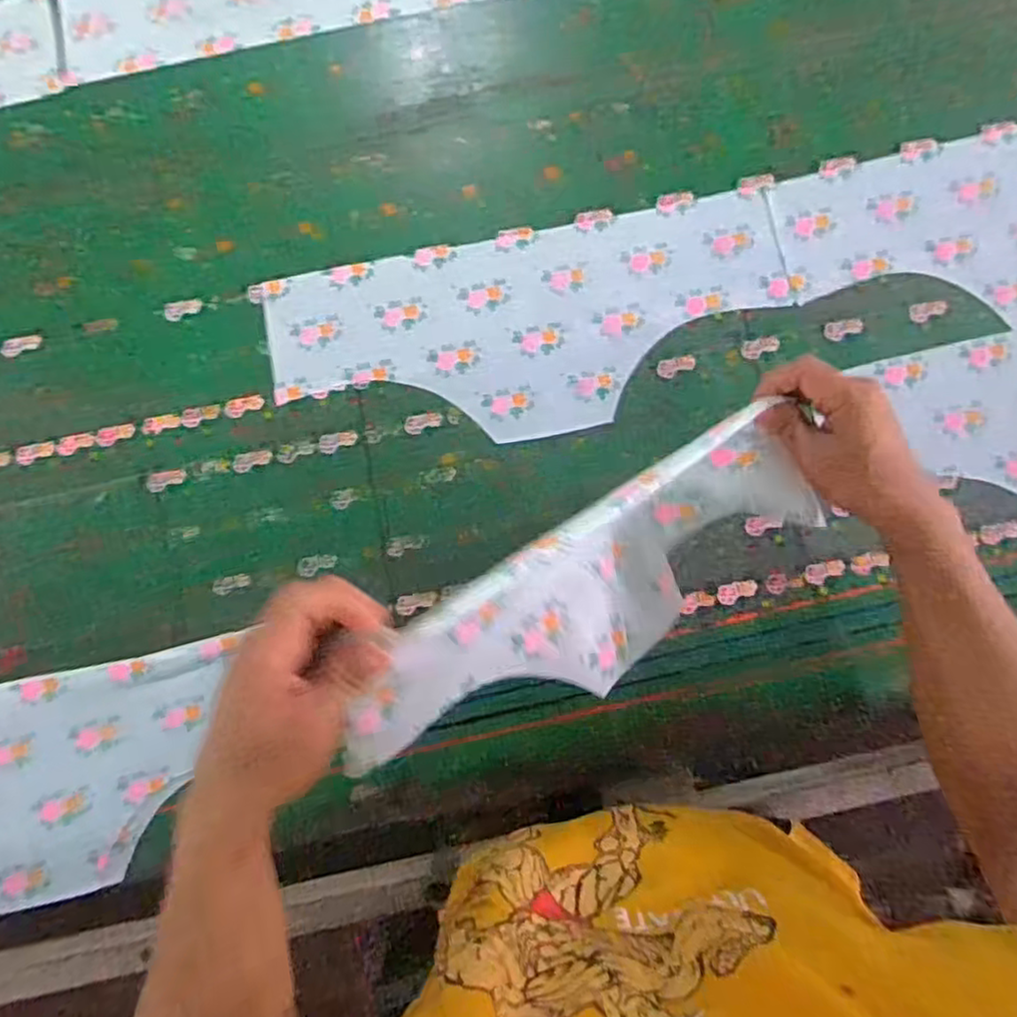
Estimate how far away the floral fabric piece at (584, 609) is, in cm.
44.1
